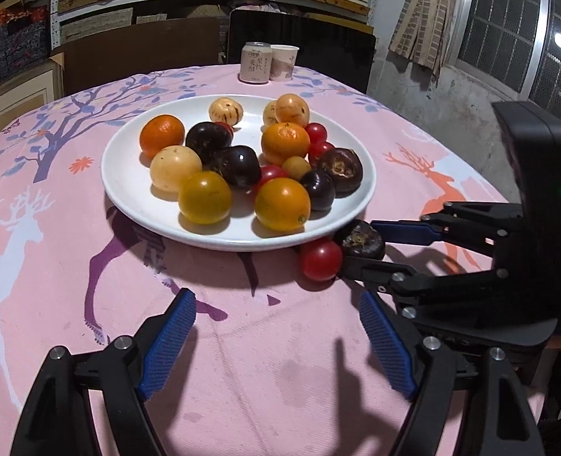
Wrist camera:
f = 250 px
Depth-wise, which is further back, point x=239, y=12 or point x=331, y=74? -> Point x=331, y=74.
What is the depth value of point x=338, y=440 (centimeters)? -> Approximately 9.7 centimetres.
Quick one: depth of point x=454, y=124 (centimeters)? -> Approximately 113.7 centimetres.
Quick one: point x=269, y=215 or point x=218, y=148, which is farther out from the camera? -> Point x=218, y=148.
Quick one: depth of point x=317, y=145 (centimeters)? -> Approximately 23.7 centimetres.
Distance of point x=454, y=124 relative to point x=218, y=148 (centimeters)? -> Approximately 152.4 centimetres.
